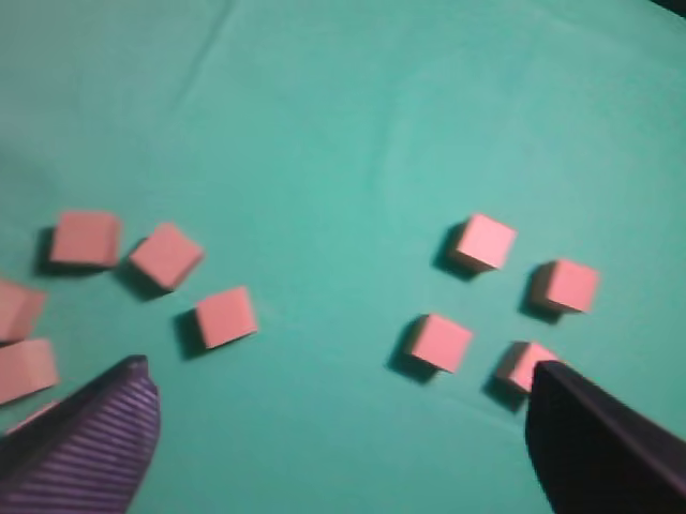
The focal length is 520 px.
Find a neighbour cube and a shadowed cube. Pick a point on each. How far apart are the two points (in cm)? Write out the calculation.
Neighbour cube: at (442, 342), depth ≈ 33.7 cm
Shadowed cube: at (487, 240), depth ≈ 35.4 cm
Difference in the image plane ≈ 7.3 cm
Depth difference = 35.4 - 33.7 = 1.7 cm
Straight-line distance = √(difference in the image plane² + depth difference²) = √(7.3² + 1.7²) = 7.5 cm
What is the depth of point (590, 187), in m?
0.414
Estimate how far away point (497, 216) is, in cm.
39.1
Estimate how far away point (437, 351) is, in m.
0.336
